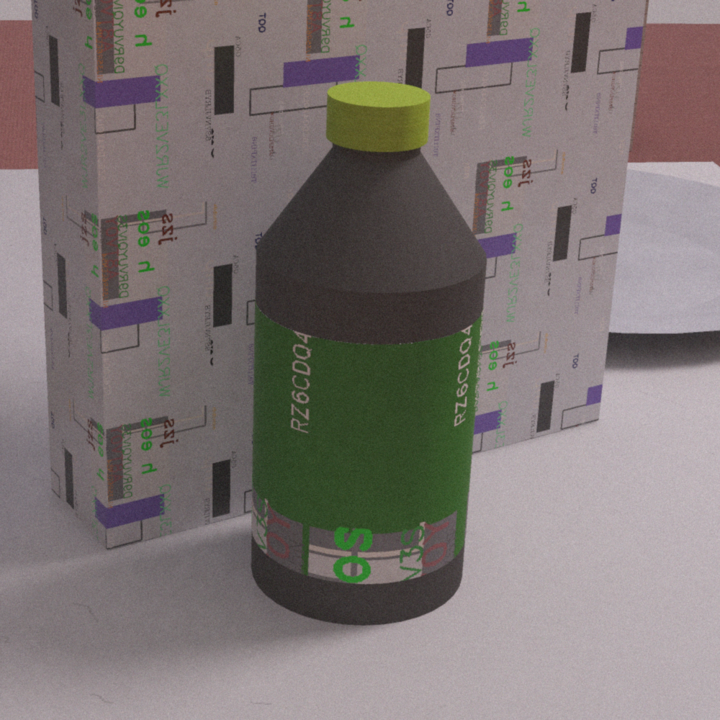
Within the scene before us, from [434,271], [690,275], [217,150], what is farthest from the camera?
[690,275]

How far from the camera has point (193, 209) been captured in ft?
1.620

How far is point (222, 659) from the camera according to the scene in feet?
1.540

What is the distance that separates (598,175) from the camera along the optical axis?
58.2 centimetres

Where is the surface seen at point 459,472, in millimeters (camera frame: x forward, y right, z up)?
(487, 30, -35)

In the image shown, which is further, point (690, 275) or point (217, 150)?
point (690, 275)

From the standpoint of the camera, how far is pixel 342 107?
17.66 inches

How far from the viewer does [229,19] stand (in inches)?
18.76

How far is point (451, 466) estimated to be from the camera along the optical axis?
481 millimetres

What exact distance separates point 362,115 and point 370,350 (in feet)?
0.218

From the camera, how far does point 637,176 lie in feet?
2.919

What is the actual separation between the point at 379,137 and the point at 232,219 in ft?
0.243

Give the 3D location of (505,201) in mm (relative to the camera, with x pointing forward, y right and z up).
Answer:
(562, 52, 56)

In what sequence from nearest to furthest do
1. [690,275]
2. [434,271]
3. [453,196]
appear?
[434,271]
[453,196]
[690,275]

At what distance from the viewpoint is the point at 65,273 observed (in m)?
0.509

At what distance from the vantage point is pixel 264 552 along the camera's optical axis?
498 mm

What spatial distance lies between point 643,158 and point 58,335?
138.18 inches

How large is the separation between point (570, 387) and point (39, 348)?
227 millimetres

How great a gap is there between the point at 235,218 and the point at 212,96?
0.041 metres

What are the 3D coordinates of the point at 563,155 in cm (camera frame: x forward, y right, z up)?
(56.9, 7.3, 7.4)

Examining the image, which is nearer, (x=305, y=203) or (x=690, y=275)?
(x=305, y=203)

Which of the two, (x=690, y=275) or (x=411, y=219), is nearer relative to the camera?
(x=411, y=219)

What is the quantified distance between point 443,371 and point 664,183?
0.454 m
